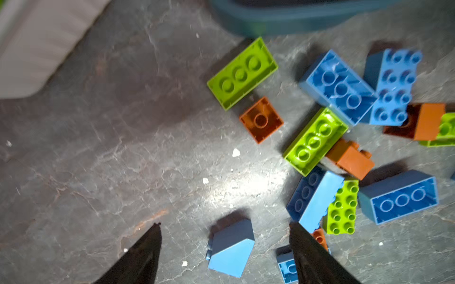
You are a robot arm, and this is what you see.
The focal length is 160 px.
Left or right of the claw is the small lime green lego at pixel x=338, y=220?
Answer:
Right
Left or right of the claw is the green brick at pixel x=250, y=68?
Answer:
Right
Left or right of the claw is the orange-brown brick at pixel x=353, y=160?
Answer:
Right
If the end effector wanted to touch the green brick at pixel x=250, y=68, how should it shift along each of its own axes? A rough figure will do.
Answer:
0.03 m right, then 0.08 m up, then 0.11 m forward
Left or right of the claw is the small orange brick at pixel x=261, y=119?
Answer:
Right
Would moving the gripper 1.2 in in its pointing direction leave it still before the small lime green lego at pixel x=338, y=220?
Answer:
Yes
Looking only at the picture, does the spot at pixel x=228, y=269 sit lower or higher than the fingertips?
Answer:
Lower
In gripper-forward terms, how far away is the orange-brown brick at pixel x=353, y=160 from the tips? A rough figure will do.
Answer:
Around 0.07 m
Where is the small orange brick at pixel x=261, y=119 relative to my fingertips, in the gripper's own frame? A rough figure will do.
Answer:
0.04 m right, then 0.03 m up, then 0.09 m forward
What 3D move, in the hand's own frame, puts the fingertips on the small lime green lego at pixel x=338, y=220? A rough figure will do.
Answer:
0.13 m right, then 0.07 m down, then 0.06 m forward
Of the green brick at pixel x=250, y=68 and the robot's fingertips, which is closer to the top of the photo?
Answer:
The green brick at pixel x=250, y=68
